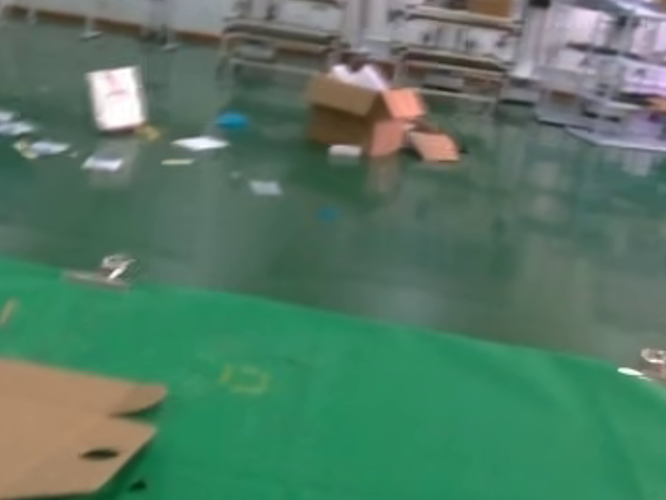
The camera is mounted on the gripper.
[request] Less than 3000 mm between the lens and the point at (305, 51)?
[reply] no
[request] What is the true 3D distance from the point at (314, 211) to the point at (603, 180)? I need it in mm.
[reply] approx. 1847 mm
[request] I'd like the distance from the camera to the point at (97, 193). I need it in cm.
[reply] approx. 310.6 cm
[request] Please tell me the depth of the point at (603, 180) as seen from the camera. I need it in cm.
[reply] approx. 401.6 cm
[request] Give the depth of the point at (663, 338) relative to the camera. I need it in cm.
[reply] approx. 230.0 cm
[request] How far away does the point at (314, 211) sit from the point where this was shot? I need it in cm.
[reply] approx. 308.9 cm
